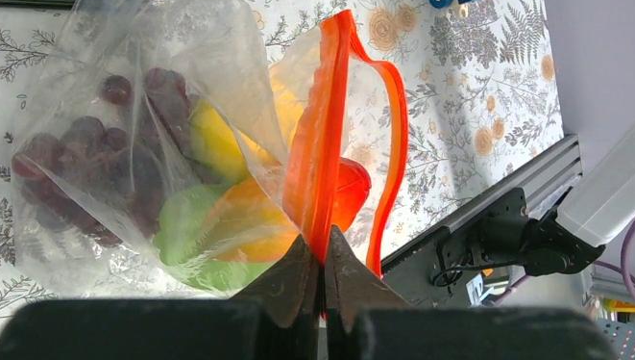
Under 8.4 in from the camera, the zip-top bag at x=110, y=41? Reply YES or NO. NO
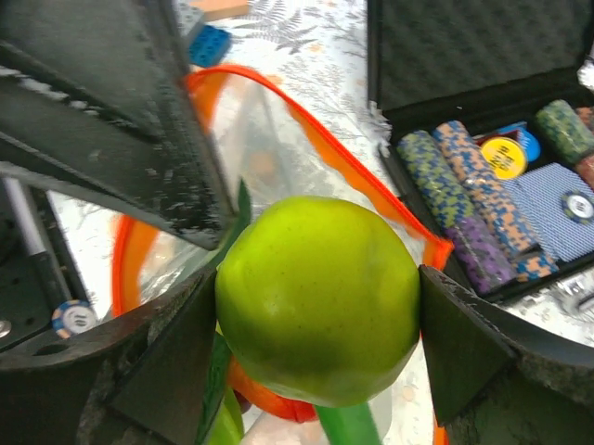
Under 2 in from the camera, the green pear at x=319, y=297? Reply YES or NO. NO
